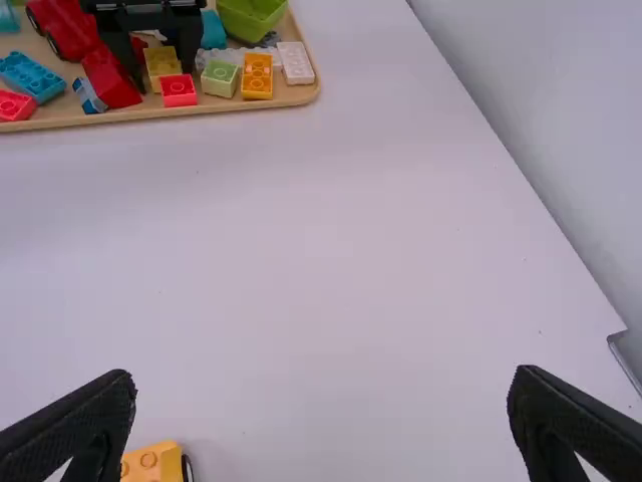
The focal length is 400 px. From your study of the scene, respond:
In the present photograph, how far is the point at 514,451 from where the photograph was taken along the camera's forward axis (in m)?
0.287

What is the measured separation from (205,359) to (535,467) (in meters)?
0.247

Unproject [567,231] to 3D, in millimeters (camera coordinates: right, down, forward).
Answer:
(265, -15, 423)

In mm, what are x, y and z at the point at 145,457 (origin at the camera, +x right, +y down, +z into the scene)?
(-106, 128, 235)

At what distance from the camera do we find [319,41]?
0.508 metres

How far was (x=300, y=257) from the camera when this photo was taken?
13.54 inches

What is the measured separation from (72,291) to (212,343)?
0.117 m

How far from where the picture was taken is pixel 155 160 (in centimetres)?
37.5

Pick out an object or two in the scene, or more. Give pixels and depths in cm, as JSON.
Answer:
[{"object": "white block", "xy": [296, 62], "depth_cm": 45.6}, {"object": "pale green block", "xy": [219, 79], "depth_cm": 40.9}, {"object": "orange block", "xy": [258, 76], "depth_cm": 41.8}]

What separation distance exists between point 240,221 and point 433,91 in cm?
30.4

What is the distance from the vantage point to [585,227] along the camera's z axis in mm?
404

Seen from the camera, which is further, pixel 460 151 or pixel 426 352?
pixel 460 151

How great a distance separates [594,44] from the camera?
36.5cm

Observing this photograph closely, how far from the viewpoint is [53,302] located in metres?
0.295

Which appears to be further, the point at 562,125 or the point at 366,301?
the point at 562,125

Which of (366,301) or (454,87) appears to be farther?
(454,87)

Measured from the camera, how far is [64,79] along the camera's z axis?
0.405 metres

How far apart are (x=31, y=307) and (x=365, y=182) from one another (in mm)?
303
